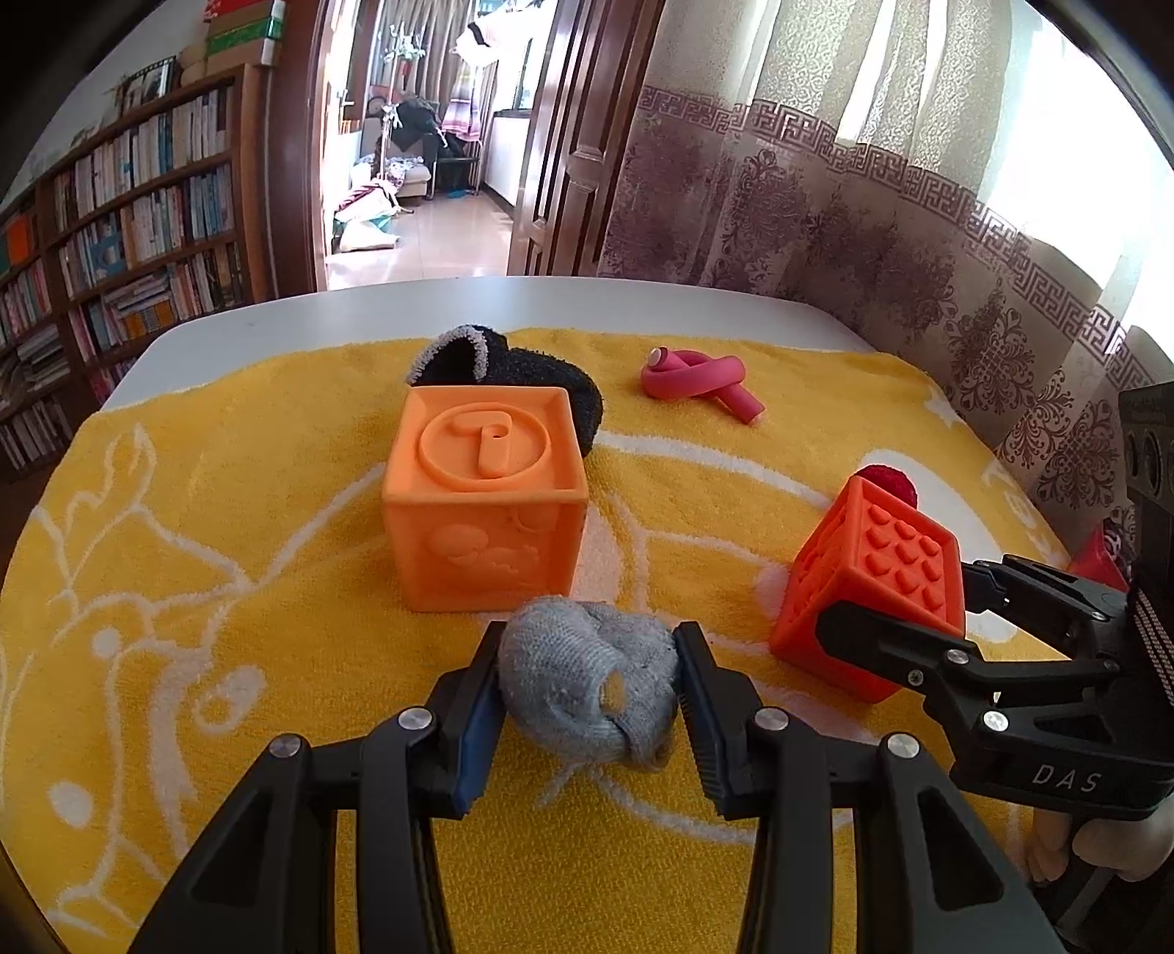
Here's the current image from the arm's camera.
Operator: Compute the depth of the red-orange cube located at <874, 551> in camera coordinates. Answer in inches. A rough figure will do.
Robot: ~5in
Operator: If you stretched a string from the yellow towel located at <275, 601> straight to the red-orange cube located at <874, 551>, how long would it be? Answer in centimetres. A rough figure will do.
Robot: ~20cm
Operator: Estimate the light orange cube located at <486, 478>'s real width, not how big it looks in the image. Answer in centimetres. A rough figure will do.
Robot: ~5cm
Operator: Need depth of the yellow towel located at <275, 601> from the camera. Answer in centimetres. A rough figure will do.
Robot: ~13cm
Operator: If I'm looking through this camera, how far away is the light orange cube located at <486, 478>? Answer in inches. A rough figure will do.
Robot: ~5in
